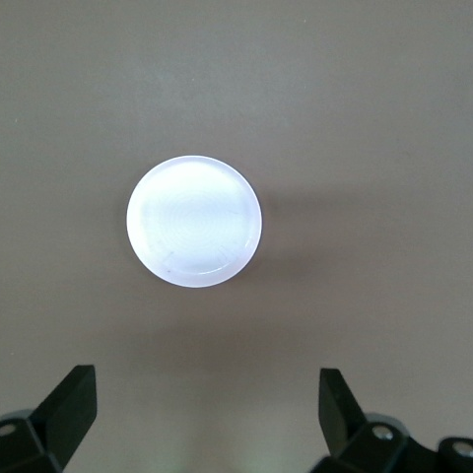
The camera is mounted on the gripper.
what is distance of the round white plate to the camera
53.4cm
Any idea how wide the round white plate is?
18.6cm
